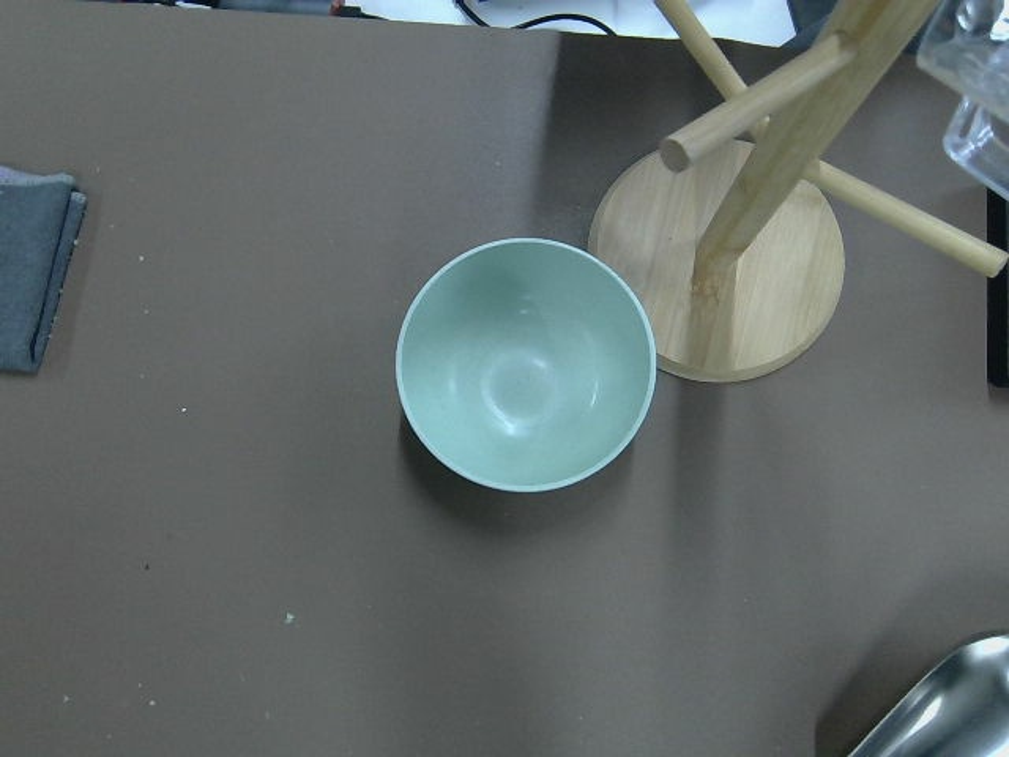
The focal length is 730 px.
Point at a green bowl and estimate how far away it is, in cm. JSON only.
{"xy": [527, 346], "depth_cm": 42.3}
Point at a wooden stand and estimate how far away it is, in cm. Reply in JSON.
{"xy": [727, 248], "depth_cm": 38.7}
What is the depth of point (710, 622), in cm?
40.1
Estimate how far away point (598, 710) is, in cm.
39.5
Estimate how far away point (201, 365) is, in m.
0.442
